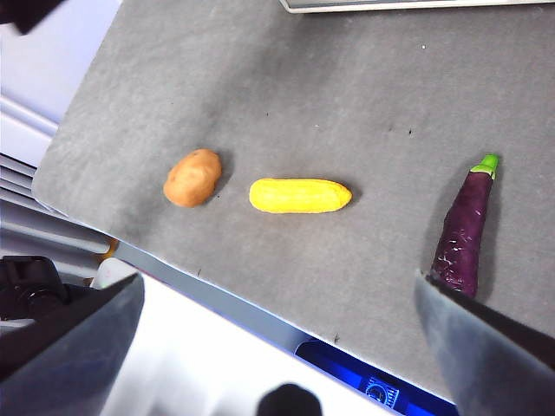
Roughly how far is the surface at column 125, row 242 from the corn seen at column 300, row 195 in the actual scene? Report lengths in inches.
13.4 in
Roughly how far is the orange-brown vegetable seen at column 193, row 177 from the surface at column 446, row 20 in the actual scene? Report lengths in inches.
14.8 in
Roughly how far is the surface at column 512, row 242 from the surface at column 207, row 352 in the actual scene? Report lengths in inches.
14.6 in
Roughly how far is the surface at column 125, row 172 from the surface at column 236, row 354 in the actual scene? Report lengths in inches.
15.6 in
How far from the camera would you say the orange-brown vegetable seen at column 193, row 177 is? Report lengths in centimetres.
54.0 cm
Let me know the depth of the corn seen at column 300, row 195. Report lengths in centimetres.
45.8 cm
